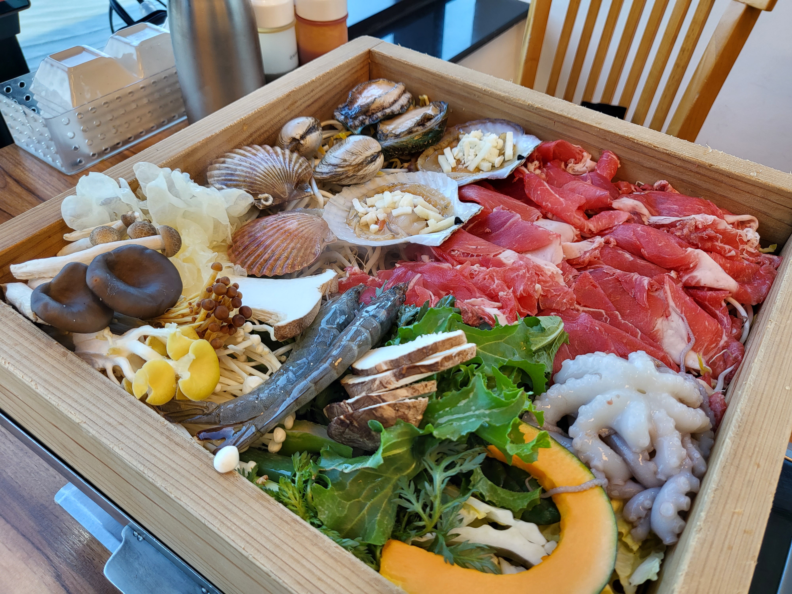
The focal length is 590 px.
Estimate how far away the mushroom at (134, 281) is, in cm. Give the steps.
Edges: (86, 282), (182, 282)
True size ≈ 5.6 cm
Size in the image = 182 - 86 = 96 px
Depth = focal length · true size / size in the image = 590 · 5.6 / 96 = 34.4 cm
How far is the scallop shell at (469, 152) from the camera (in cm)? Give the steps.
Edges: (416, 162), (540, 141)
True size ≈ 10.5 cm
Size in the image = √((540 - 416)² + (162 - 141)²) = 126 px
Depth = focal length · true size / size in the image = 590 · 10.5 / 126 = 49.2 cm
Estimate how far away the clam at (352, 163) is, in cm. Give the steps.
Edges: (316, 179), (377, 141)
True size ≈ 6.0 cm
Size in the image = √((377 - 316)² + (179 - 141)²) = 72 px
Depth = focal length · true size / size in the image = 590 · 6.0 / 72 = 49.2 cm
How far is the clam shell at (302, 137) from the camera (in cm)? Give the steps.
Edges: (282, 127), (321, 142)
True size ≈ 3.6 cm
Size in the image = √((321 - 282)² + (142 - 127)²) = 42 px
Depth = focal length · true size / size in the image = 590 · 3.6 / 42 = 50.6 cm
